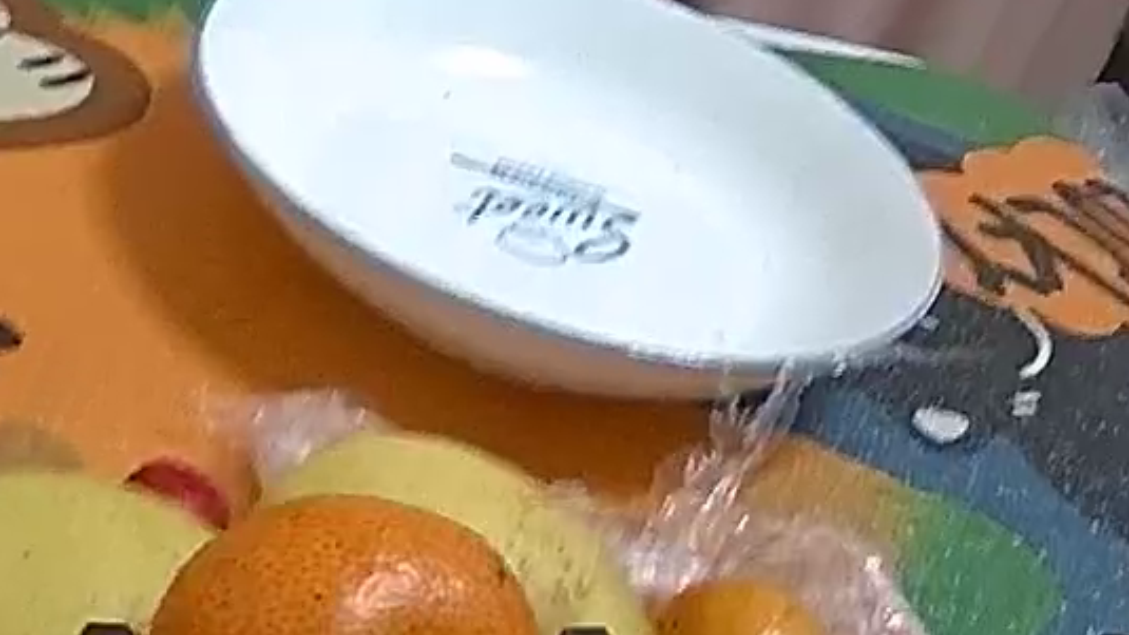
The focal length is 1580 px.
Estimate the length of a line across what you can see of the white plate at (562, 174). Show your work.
Actual span ≈ 19.6 cm
Opposite edges: (198, 42), (922, 313)
Apparent span = √((922 − 198)² + (313 − 42)²) = 773 px
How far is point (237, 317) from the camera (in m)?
0.372
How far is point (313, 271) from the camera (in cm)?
39.4
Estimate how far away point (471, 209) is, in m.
0.426
